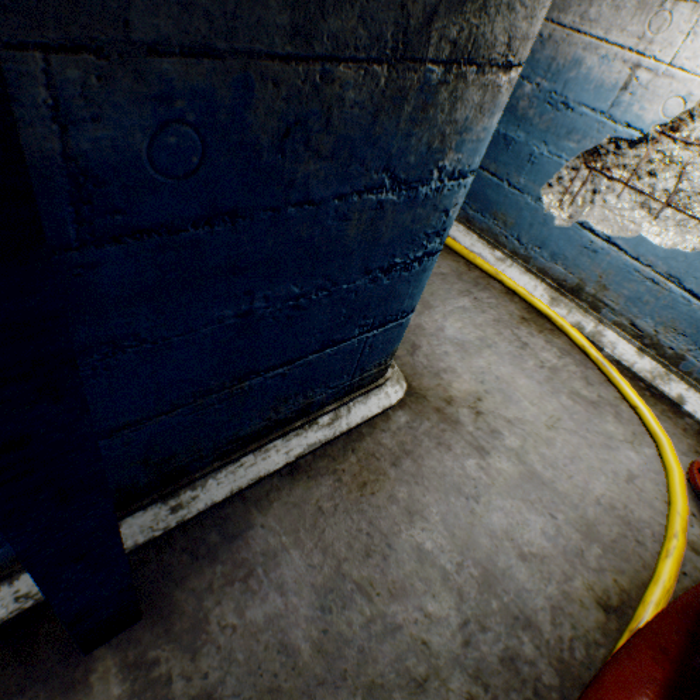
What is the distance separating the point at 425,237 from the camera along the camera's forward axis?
1649 mm

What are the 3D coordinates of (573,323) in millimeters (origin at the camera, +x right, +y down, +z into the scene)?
(1620, -196, 3326)

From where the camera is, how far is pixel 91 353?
3.40ft

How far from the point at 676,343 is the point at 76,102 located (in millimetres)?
3400

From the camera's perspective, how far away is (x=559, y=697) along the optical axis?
1.67 meters

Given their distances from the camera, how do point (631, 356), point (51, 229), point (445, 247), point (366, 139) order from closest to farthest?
point (51, 229) < point (366, 139) < point (631, 356) < point (445, 247)

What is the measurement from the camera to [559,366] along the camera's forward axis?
3.02 meters

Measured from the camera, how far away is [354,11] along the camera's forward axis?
2.90 feet

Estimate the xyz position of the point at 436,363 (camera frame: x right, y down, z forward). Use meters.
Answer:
(0.52, 0.08, 2.75)

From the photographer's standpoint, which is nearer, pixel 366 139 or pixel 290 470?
pixel 366 139

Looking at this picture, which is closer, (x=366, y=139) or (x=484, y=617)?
(x=366, y=139)

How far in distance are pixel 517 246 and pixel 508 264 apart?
15 cm

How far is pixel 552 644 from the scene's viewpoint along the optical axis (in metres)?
1.80

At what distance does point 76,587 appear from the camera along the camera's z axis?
109cm

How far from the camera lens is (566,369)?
302cm

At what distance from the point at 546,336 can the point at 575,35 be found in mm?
1905

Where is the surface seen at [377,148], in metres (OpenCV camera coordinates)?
(0.07, -0.54, 1.18)

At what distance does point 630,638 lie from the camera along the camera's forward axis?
1537 millimetres

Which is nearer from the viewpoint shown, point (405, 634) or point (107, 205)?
point (107, 205)

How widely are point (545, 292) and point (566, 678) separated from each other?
2472mm

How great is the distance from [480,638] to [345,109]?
185 centimetres

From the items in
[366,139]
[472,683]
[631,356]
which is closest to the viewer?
[366,139]

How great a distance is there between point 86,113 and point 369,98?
62 centimetres
